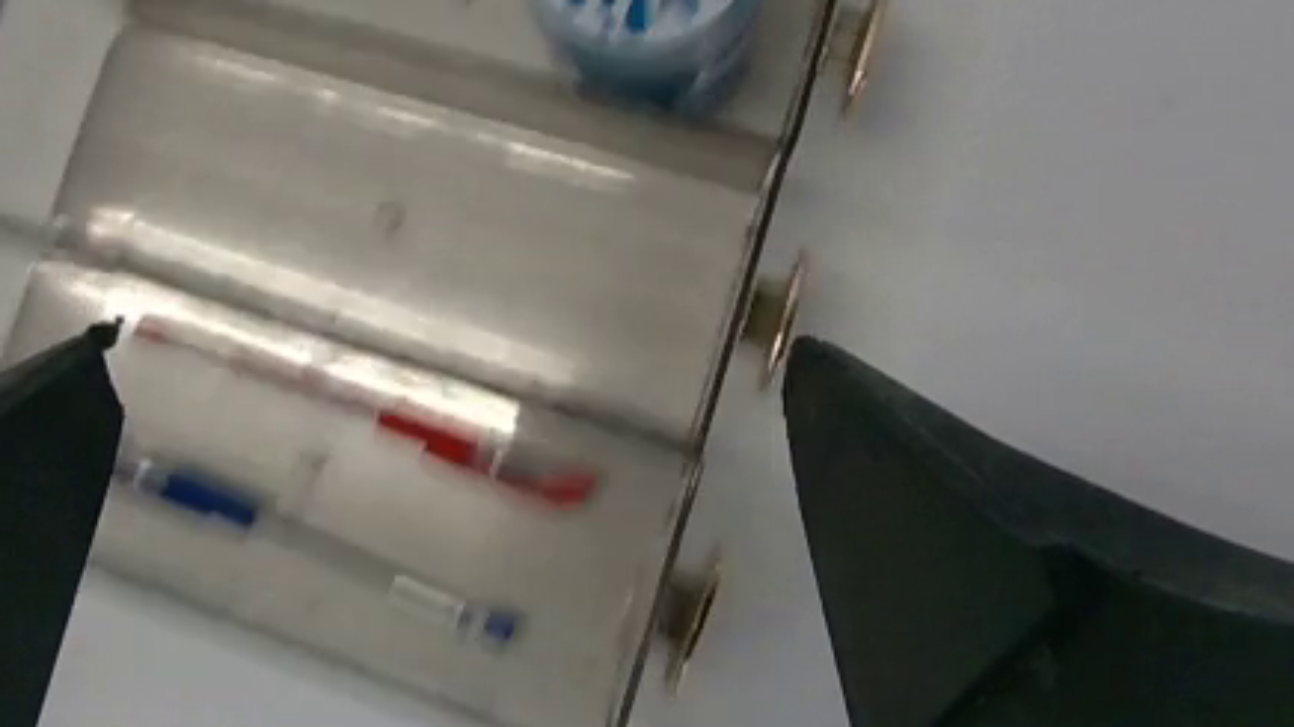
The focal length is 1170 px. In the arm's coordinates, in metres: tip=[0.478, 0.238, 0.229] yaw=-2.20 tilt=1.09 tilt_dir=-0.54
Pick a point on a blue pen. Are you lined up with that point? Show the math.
Blue pen: at (209, 494)
Spot straight below the gripper: (592, 428)
Gap right in the picture ≈ -0.116 m
Gap up in the picture ≈ -0.020 m
Picture right, in the arm's axes = (cos(yaw), sin(yaw)) = (cos(-2.20), sin(-2.20)) = (-0.589, -0.808)
Picture up, in the arm's axes = (-sin(yaw), cos(yaw)) = (0.808, -0.589)
Move = gap right × picture right + gap up × picture up = -0.116 × (-0.589, -0.808) + (-0.020) × (0.808, -0.589) = (0.052, 0.106) m
New position = tip + move = (0.478, 0.238) + (0.052, 0.106) = (0.530, 0.344) m
Length of the move = √(0.052² + 0.106²) = 0.118 m
Lined up (within 0.02 m)? 0.118 ≥ 0.02, so no
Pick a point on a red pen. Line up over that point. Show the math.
Red pen: at (455, 446)
Spot straight below the gripper: (592, 428)
Gap right in the picture ≈ -0.040 m
Gap up in the picture ≈ -0.006 m
Picture right, in the arm's axes = (cos(yaw), sin(yaw)) = (cos(-2.20), sin(-2.20)) = (-0.589, -0.808)
Picture up, in the arm's axes = (-sin(yaw), cos(yaw)) = (0.808, -0.589)
Move = gap right × picture right + gap up × picture up = -0.040 × (-0.589, -0.808) + (-0.006) × (0.808, -0.589) = (0.019, 0.036) m
New position = tip + move = (0.478, 0.238) + (0.019, 0.036) = (0.497, 0.274) m
Length of the move = √(0.019² + 0.036²) = 0.041 m
Lined up already (within 0.02 m)? 0.041 ≥ 0.02, so no
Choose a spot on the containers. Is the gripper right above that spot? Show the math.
Containers: at (259, 108)
Spot straight below the gripper: (592, 428)
Gap right in the picture ≈ -0.104 m
Gap up in the picture ≈ 0.101 m
Picture right, in the arm's axes = (cos(yaw), sin(yaw)) = (cos(-2.20), sin(-2.20)) = (-0.589, -0.808)
Picture up, in the arm's axes = (-sin(yaw), cos(yaw)) = (0.808, -0.589)
Move = gap right × picture right + gap up × picture up = -0.104 × (-0.589, -0.808) + 0.101 × (0.808, -0.589) = (0.143, 0.025) m
New position = tip + move = (0.478, 0.238) + (0.143, 0.025) = (0.621, 0.263) m
Length of the move = √(0.143² + 0.025²) = 0.145 m
Lined up (within 0.02 m)? 0.145 ≥ 0.02, so no
